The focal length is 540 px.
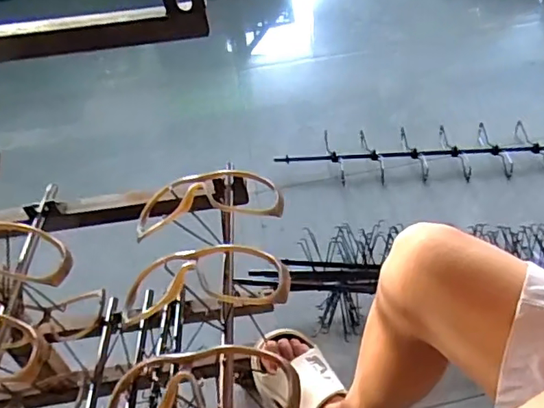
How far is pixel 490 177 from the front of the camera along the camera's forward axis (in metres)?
1.058

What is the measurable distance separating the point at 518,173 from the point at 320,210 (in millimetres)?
417

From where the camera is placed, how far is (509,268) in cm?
45.0

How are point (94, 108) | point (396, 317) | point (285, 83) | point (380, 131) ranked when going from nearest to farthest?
point (396, 317) → point (380, 131) → point (285, 83) → point (94, 108)

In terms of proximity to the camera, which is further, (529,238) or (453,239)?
(529,238)

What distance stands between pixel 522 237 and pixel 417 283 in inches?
19.98

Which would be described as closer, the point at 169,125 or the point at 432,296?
the point at 432,296

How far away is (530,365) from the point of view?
416 mm

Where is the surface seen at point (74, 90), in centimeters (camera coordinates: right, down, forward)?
(-57.7, -33.7, 164.6)

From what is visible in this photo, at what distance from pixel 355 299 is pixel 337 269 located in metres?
0.066

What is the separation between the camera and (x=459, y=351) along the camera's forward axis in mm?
463

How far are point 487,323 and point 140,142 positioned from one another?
1.404m

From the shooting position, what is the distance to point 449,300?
1.451ft

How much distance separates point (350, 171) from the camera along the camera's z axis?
1.109 metres

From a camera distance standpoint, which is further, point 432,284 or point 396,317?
point 396,317

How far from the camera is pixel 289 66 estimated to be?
1.420 meters

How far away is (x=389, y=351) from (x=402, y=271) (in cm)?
11.3

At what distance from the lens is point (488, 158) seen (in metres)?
1.090

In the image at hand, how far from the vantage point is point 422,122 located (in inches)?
51.75

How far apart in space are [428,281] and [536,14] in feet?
4.681

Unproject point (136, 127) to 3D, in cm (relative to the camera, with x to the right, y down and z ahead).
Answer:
(-40.5, -23.5, 167.7)

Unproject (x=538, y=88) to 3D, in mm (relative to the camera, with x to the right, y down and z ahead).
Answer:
(791, -342, 1516)

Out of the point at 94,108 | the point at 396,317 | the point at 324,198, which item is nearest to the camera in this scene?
the point at 396,317
